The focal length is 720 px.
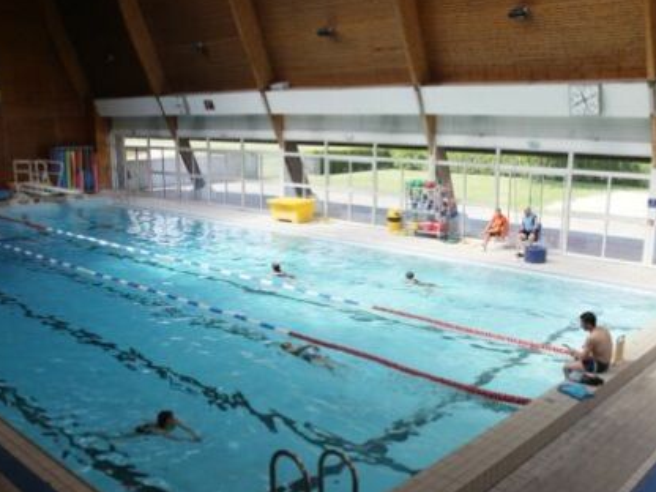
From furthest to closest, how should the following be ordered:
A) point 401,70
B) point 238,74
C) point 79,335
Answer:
point 238,74
point 401,70
point 79,335

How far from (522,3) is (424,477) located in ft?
33.2

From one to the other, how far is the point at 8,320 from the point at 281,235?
7.69 metres

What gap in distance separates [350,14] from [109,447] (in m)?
11.4

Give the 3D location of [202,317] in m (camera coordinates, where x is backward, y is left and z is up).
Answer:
(-11.14, 1.94, -1.12)

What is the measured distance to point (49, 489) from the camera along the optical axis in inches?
224

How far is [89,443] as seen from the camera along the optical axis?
698cm

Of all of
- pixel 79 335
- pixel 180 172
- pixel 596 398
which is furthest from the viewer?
pixel 180 172

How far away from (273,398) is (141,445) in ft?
5.66

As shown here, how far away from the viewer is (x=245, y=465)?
656 centimetres

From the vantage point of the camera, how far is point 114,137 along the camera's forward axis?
2610cm

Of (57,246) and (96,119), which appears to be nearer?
(57,246)

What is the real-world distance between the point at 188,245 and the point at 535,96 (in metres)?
8.29

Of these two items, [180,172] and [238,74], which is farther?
[180,172]

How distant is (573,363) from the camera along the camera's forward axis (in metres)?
7.86

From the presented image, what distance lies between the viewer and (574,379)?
24.5ft

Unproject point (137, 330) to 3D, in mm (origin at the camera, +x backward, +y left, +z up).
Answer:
(-10592, 2793, -1245)

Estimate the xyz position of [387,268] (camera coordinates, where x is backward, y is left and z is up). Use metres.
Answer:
(-14.13, -1.16, -0.46)

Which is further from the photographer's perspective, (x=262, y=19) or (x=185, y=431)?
(x=262, y=19)

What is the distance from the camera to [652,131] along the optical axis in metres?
12.8

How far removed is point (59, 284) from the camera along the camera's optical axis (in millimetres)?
13247

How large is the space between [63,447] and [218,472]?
1.63 m

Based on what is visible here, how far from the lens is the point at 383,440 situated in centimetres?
707
